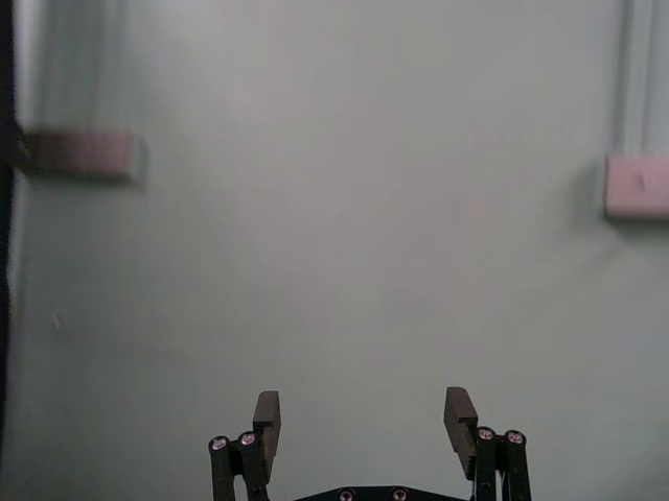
Distance of pixel x=76, y=37 from the lens (centimetres)?
83.4 centimeters

Distance of pixel x=174, y=483 from the lens (centimetres)?
78.0 centimeters

Distance of pixel x=201, y=31 from the lens (centimetres)?
78.5 centimeters

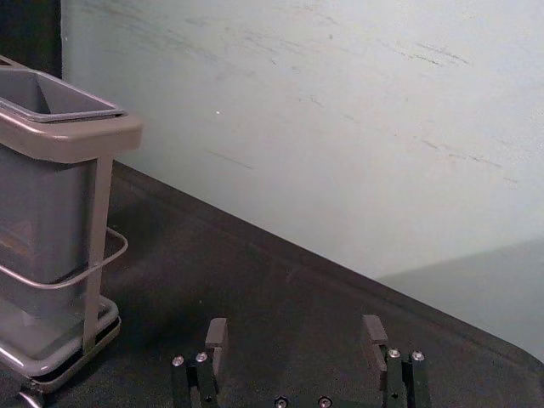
Distance of pixel x=75, y=76 from the lens (centimetres)?
82.4 centimeters

Distance of pixel x=85, y=133 from the lens (centimetres)?
14.5 centimeters

Distance of pixel x=328, y=213 from the lens (centimetres)?
75.6 centimeters

